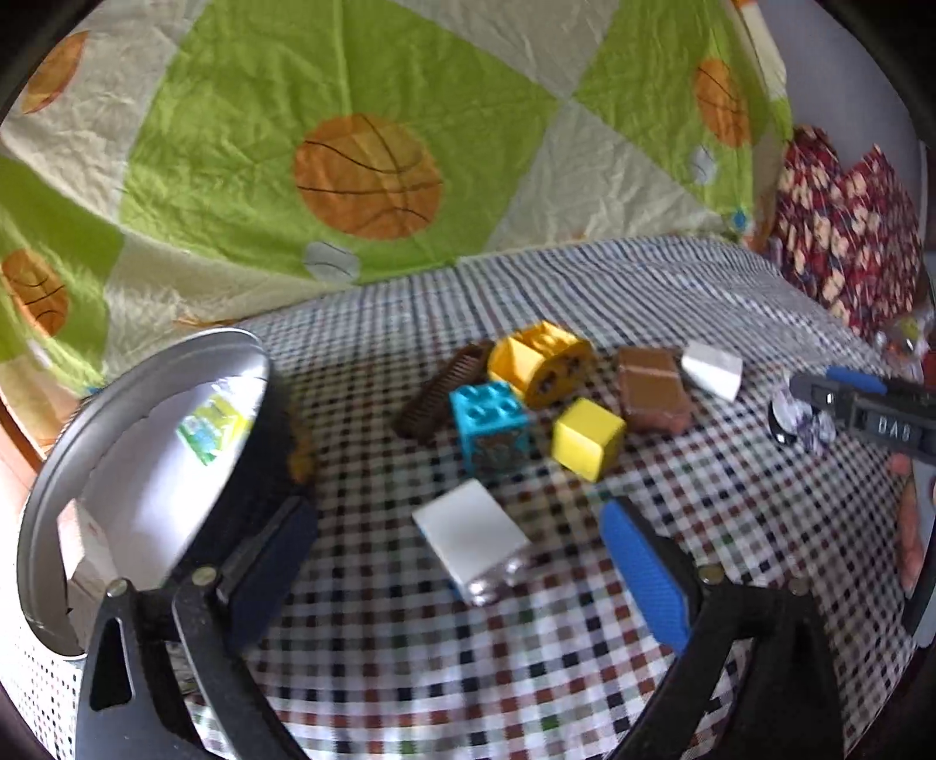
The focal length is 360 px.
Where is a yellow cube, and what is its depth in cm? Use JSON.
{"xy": [588, 439], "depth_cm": 16.2}
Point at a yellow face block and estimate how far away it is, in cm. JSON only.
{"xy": [544, 363], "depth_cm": 19.5}
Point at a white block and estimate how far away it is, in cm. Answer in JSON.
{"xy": [468, 527], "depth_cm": 13.3}
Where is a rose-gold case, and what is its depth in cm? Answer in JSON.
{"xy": [653, 389], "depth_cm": 19.8}
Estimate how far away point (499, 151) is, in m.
0.33
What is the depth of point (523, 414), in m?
0.17
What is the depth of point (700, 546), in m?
0.13
